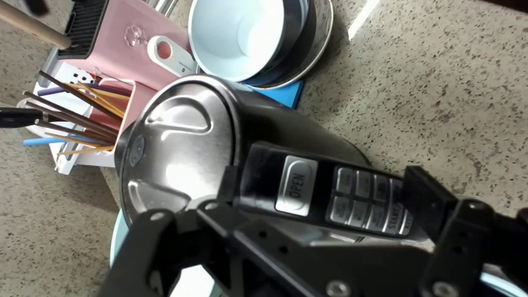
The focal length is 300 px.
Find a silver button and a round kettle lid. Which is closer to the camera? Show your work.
Silver button: at (299, 170), depth: about 15.7 cm
Round kettle lid: at (178, 156), depth: about 18.9 cm
Depths: 15.7 < 18.9
Closer to the camera: silver button
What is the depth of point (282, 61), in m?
0.390
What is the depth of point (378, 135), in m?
0.369
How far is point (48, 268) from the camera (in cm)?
42.5
